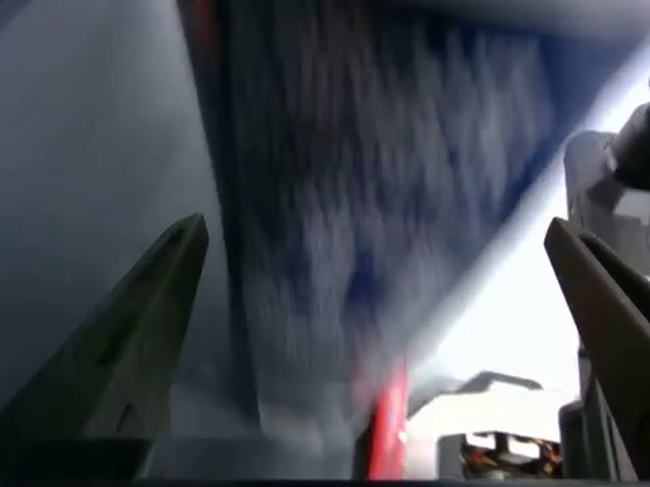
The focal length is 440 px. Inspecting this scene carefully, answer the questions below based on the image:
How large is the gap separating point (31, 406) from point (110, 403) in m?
0.011

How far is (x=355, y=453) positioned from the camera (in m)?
0.194

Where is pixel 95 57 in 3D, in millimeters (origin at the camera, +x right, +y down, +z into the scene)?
(-161, -131, 324)

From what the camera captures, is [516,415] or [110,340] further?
[516,415]

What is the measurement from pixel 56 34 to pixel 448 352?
44.31 inches

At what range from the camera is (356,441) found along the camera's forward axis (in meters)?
0.197

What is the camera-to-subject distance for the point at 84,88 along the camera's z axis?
30.5cm

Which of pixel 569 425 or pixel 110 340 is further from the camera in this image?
pixel 569 425

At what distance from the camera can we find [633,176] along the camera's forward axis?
18.69 inches

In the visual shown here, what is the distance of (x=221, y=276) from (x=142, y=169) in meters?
0.088

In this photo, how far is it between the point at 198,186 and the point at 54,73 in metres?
0.142

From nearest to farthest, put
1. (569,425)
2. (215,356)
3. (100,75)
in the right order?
(215,356) < (100,75) < (569,425)

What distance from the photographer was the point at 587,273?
4.06 inches

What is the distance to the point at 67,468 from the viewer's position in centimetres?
6.2

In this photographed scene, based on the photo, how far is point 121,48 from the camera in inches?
13.08

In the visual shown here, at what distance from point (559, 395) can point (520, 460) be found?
0.172 metres

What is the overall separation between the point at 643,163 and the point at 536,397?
0.687m

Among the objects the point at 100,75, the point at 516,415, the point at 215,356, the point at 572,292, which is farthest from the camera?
the point at 516,415

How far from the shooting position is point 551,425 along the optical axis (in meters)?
0.942

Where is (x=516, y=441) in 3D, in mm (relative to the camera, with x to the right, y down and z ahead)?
(421, 435, 945)

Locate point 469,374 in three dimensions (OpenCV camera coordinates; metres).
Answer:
(0.382, 0.346, 1.150)

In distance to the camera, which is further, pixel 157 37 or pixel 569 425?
pixel 569 425

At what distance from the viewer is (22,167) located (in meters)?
0.262
